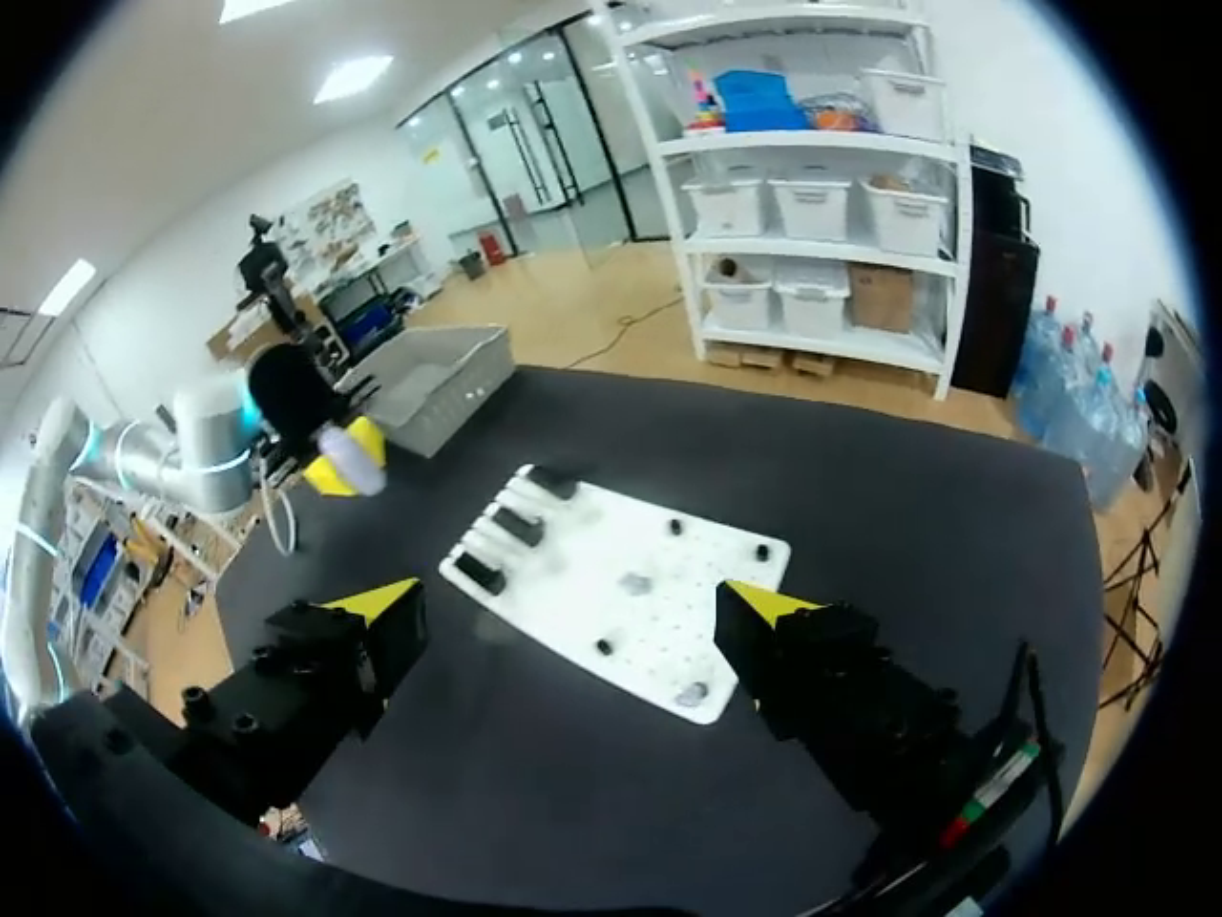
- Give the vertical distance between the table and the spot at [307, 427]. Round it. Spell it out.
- twenty centimetres
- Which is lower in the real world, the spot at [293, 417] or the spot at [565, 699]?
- the spot at [565, 699]
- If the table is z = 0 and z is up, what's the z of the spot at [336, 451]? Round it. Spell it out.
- twenty centimetres
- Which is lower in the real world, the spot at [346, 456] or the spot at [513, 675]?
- the spot at [513, 675]
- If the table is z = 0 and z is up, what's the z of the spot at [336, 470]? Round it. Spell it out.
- nineteen centimetres
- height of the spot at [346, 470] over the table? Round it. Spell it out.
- nineteen centimetres
